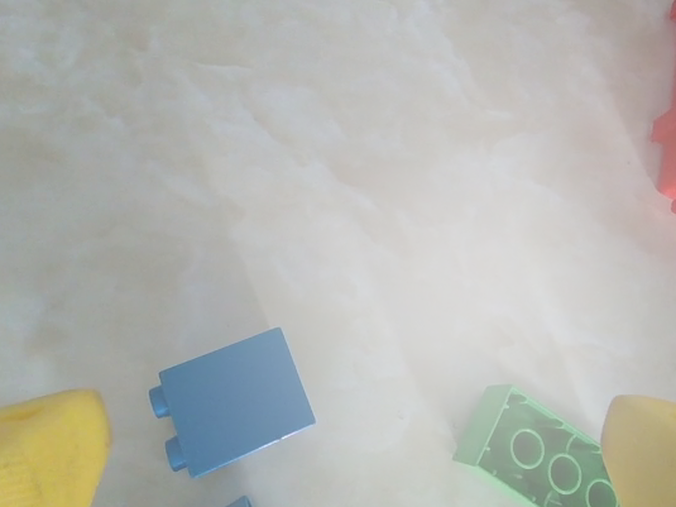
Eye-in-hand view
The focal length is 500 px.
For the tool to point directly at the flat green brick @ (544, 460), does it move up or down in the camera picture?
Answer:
down
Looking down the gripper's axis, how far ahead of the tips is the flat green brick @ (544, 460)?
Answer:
about 0.053 m
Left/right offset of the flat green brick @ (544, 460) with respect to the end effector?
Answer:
0.067 m to the right
